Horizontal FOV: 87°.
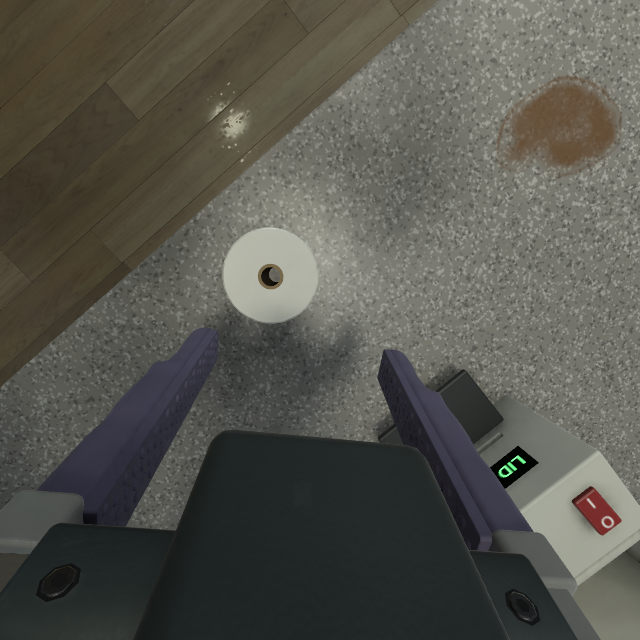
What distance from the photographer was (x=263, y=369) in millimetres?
282

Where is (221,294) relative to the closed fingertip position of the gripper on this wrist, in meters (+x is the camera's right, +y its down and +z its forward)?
(-0.069, -0.037, 0.102)

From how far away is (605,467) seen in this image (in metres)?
0.208

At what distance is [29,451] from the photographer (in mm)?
279

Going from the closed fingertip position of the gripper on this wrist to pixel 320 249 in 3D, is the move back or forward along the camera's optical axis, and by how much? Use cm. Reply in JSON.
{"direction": "forward", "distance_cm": 10.2}

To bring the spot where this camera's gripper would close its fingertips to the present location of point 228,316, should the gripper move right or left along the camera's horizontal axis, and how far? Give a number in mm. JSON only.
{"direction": "left", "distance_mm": 64}

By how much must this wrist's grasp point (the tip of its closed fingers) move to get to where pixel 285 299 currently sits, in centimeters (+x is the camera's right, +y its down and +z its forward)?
(-1.2, -3.0, 4.6)

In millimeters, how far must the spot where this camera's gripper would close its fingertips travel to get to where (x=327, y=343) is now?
115

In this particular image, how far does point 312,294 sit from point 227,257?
0.187 feet

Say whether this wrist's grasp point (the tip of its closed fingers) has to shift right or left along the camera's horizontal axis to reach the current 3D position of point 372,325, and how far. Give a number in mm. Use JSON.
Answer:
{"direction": "right", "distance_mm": 53}

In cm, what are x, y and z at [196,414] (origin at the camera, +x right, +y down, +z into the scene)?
(-10.4, 8.0, 28.4)

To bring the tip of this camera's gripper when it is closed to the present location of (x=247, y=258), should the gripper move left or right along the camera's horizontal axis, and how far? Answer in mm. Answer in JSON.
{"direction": "left", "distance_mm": 35}

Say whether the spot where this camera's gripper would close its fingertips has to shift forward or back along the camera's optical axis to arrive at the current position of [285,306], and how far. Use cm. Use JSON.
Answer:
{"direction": "forward", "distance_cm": 4.7}

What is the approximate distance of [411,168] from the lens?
26.4cm

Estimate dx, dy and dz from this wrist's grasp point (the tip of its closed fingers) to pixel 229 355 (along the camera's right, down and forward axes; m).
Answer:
(-0.065, 0.012, 0.110)

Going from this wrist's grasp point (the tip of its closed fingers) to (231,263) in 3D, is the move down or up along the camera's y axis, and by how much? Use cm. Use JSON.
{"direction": "up", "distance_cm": 5.2}

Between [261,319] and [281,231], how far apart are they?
0.056 m

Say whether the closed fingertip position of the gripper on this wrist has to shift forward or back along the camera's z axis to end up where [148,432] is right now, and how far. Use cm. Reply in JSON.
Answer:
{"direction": "back", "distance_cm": 7.7}

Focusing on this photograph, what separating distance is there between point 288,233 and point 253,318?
0.057 m

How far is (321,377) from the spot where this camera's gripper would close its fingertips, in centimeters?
12.3
